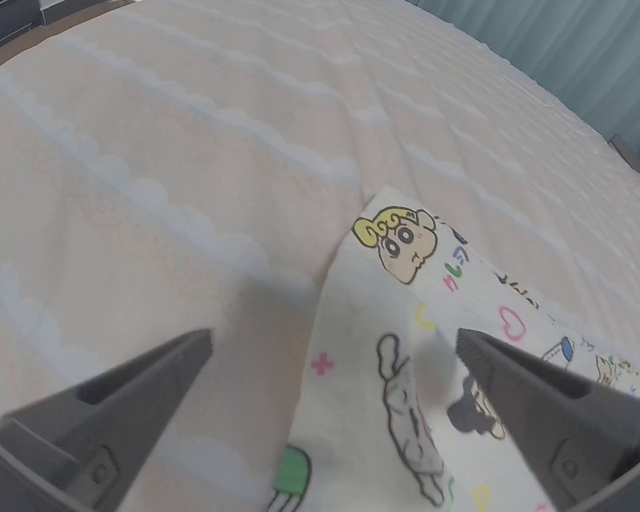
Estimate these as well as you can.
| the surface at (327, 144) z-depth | 167 millimeters |
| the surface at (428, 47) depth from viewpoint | 360 millimeters |
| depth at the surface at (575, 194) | 274 millimeters |
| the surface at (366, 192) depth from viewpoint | 157 millimeters |
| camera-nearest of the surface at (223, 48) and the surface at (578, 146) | the surface at (223, 48) |
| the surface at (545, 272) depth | 178 millimeters |
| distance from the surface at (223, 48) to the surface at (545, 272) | 338 millimeters |
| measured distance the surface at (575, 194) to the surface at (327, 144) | 363 millimeters |
